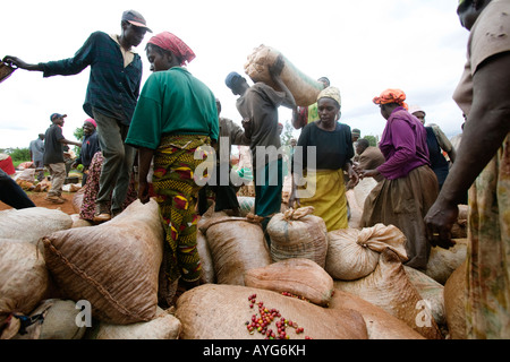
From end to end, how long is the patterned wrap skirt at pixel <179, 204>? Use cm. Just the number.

88.5

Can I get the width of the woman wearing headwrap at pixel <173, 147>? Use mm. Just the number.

543

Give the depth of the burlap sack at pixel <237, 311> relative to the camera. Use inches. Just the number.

60.3

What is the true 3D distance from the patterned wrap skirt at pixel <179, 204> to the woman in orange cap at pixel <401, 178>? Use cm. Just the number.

196.3

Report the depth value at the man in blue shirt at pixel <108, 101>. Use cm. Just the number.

251.8

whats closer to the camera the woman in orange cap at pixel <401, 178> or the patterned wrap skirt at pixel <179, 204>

patterned wrap skirt

